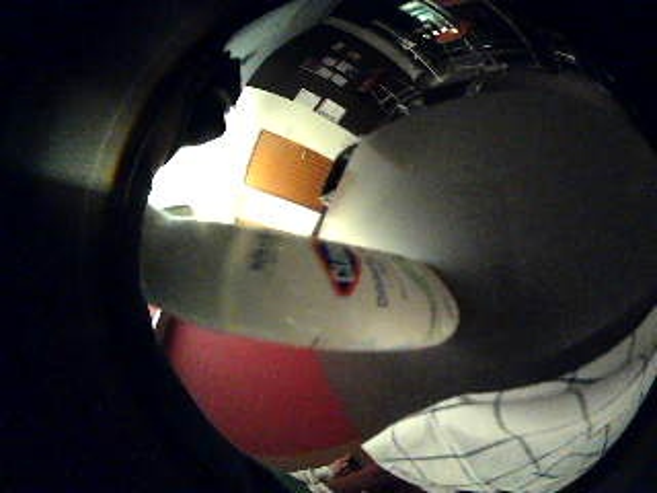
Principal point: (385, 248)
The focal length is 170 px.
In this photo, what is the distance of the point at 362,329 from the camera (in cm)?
8.0

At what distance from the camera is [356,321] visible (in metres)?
0.08

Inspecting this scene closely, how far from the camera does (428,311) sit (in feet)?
0.34

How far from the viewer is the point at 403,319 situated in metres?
0.09

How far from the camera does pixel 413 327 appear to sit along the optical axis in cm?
9.5

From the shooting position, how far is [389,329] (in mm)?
87

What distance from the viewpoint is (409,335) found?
9.5cm

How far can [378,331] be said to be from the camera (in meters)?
0.09
